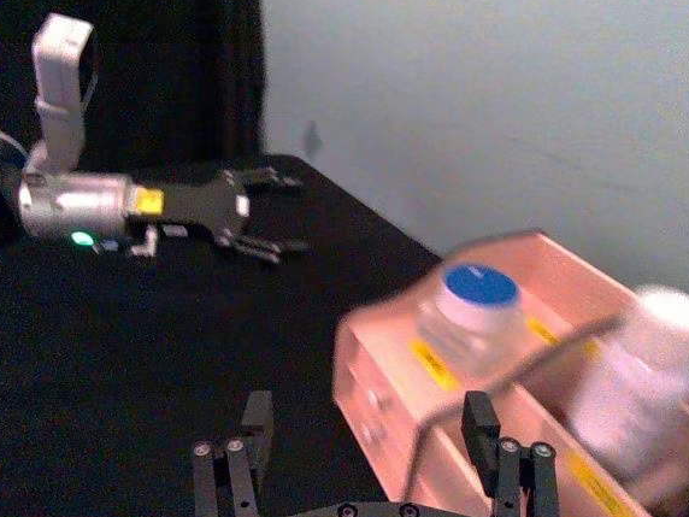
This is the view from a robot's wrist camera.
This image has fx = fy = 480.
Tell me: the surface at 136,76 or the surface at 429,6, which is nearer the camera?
In the comparison between the surface at 136,76 and the surface at 429,6, the closer to the camera is the surface at 429,6.
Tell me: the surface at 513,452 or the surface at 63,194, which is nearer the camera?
In the comparison between the surface at 513,452 and the surface at 63,194, the closer to the camera is the surface at 513,452.
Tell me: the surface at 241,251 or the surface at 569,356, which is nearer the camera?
In the comparison between the surface at 241,251 and the surface at 569,356, the closer to the camera is the surface at 569,356.
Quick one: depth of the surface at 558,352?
The camera is separated from the surface at 558,352 by 29.3 cm.
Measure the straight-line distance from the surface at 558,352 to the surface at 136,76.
The distance from the surface at 558,352 to the surface at 136,76 is 88.5 cm.
